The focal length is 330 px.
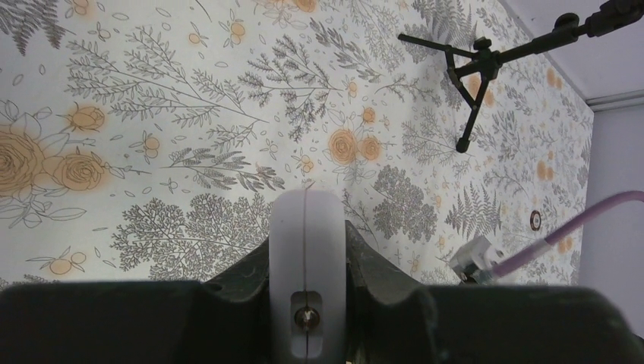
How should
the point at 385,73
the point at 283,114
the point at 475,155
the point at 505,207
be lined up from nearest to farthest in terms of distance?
the point at 283,114 < the point at 385,73 < the point at 475,155 < the point at 505,207

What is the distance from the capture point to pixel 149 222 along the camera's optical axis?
0.255 meters

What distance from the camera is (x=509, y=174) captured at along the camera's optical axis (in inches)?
22.45

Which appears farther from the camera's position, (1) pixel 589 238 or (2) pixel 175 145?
(1) pixel 589 238

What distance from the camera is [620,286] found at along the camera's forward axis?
0.696 m

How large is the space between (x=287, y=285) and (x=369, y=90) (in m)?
0.352

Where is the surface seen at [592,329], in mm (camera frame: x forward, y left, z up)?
(31, -26, -14)

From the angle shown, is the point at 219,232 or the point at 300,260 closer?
the point at 300,260

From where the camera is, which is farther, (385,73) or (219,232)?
(385,73)

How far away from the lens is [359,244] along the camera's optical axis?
0.363 feet

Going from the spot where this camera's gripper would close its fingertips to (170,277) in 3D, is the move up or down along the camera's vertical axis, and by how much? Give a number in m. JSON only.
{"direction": "down", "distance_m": 0.056}

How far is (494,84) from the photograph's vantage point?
1.795 ft

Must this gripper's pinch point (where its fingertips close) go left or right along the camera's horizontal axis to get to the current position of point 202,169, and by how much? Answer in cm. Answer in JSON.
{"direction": "left", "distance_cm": 10.1}

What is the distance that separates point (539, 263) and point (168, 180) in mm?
698

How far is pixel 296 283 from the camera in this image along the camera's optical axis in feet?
0.220

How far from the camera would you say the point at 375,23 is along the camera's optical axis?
394mm

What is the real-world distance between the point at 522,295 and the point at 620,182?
0.981 metres

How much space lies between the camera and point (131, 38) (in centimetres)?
25.0

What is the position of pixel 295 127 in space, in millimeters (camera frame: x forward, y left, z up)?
(331, 28, 59)

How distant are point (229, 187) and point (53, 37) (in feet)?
0.531

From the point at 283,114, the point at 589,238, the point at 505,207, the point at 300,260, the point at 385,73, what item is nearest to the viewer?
the point at 300,260

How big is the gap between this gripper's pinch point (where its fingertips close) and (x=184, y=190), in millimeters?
166

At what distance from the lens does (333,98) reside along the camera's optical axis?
357 millimetres

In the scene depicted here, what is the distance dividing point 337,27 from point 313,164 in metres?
0.158

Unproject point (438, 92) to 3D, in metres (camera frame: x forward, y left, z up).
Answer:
(0.460, -0.163, 0.131)

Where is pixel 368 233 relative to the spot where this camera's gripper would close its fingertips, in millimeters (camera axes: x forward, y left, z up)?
(234, -55, -38)

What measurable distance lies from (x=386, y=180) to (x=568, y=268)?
1.922 ft
